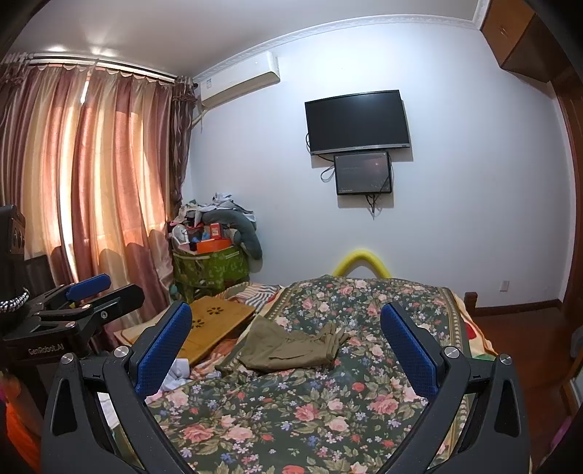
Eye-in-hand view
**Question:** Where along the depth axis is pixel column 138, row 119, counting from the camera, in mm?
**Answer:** about 1552 mm

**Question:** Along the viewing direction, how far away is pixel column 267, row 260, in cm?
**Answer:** about 201.5 cm

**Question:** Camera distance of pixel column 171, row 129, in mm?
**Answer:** about 1889 mm

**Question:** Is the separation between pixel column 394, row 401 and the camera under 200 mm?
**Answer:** nope

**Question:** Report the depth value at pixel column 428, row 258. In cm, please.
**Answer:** about 140.9 cm

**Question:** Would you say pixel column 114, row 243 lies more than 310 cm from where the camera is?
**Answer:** nope

